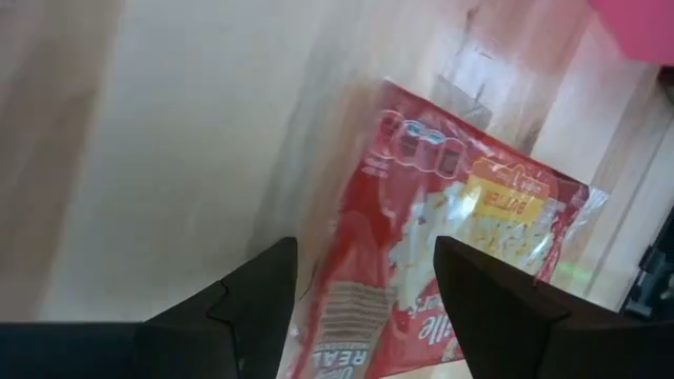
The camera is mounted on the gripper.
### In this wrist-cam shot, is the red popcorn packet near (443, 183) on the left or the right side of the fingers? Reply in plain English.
To line up with the red popcorn packet near (443, 183), the gripper must shift right.

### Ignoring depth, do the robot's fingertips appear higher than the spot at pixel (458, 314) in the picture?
Yes.

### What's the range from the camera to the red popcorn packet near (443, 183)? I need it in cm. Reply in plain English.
The camera is separated from the red popcorn packet near (443, 183) by 11.1cm.

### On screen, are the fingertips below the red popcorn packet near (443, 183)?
Yes.

